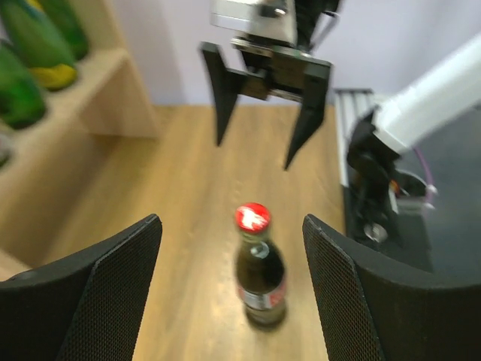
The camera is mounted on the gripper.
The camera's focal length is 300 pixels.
Looking at the bottle at [259, 265] and the red cap at [252, 216], the one further back is the bottle.
As the crow flies, the bottle at [259, 265] to the red cap at [252, 216] is 6.2 cm.
The true width of the red cap at [252, 216] is 2.8 cm.
